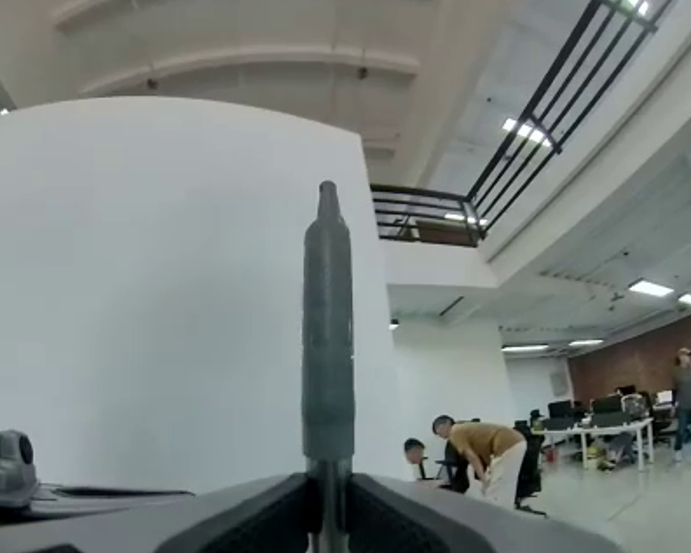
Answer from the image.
Less than 4 m between the lens and the spot at pixel (540, 236)? Reply YES or NO.
Answer:
YES
The spot at pixel (351, 166) vs the spot at pixel (465, 279): is the first one farther from the camera? Reply YES or NO.
Answer:
NO
between the spot at pixel (98, 302) and the spot at pixel (128, 410) which is further from camera
Answer:
spot at pixel (98, 302)
Is the distance from the camera to the spot at pixel (487, 241) greater than the distance to the spot at pixel (445, 361)? Reply YES or NO.
Answer:
NO
Taking depth into account, what's the distance between the spot at pixel (351, 166) and the spot at pixel (128, 410) in metres? Just the number.
Answer:
0.8
